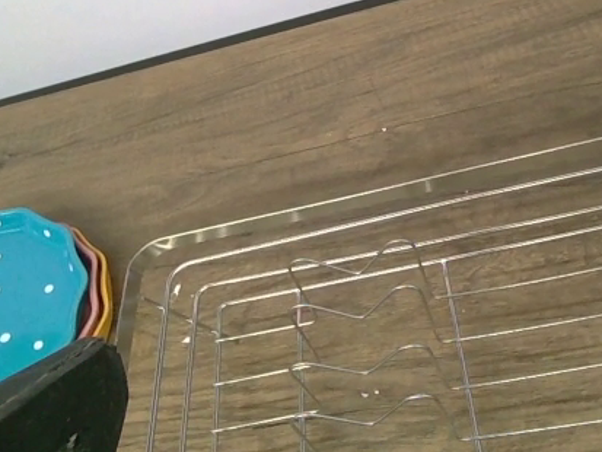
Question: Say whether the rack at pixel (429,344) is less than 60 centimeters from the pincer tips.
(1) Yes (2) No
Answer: (1) Yes

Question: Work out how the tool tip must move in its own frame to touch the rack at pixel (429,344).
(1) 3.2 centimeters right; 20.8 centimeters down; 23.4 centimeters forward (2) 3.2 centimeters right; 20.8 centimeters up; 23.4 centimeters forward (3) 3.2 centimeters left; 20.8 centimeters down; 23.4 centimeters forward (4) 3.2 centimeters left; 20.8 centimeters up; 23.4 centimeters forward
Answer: (1) 3.2 centimeters right; 20.8 centimeters down; 23.4 centimeters forward

